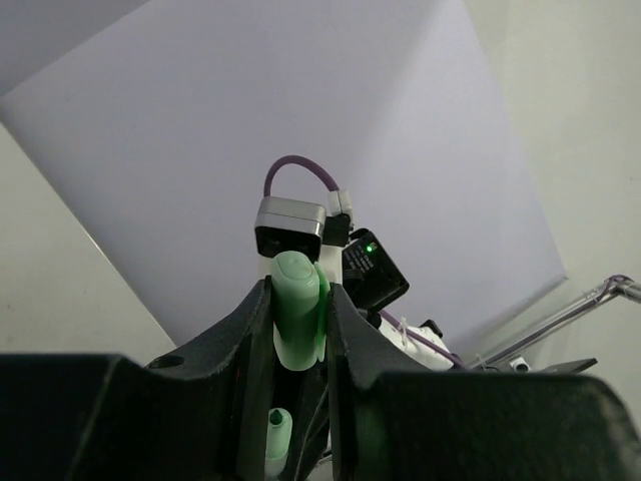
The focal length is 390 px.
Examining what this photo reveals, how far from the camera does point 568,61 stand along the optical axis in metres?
0.923

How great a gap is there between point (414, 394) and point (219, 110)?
817 mm

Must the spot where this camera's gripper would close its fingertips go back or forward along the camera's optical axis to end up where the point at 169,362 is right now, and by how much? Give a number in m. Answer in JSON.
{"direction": "back", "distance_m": 0.077}

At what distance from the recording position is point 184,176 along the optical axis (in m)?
0.796

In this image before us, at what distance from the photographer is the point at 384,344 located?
8.7 centimetres

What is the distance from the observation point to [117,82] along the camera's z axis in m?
0.742

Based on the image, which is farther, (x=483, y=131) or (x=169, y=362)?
(x=483, y=131)

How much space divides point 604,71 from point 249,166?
0.882 m

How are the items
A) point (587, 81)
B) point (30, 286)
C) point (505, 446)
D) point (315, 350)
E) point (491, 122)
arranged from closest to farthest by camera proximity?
1. point (505, 446)
2. point (315, 350)
3. point (30, 286)
4. point (491, 122)
5. point (587, 81)

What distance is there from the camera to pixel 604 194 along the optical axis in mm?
1008

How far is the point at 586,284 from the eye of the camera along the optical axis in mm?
1058

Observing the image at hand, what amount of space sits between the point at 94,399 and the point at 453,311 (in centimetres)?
100.1

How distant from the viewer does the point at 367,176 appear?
85.2 centimetres

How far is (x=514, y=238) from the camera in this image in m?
0.943

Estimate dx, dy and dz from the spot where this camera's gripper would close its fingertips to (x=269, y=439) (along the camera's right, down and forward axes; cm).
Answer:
(-1.7, 7.2, 2.9)

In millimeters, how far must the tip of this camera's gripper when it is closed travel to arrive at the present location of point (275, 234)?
97

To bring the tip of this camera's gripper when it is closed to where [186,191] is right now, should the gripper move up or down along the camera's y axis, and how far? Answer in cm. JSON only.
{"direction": "up", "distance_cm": 12.3}

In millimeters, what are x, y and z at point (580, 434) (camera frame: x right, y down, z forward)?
(20, 15, 30)

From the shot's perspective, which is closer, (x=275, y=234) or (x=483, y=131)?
(x=275, y=234)

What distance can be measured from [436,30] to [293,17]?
11.59 inches

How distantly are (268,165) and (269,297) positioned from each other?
71.5 cm

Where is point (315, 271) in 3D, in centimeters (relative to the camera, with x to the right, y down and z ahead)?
(-0.1, 1.0, 13.8)

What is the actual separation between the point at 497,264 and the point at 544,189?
0.751ft

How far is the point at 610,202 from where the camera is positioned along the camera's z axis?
1015 millimetres

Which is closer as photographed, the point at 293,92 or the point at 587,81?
the point at 293,92

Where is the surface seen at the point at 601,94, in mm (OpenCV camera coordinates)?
(691, -363, 949)

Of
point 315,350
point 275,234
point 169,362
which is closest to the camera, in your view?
point 169,362
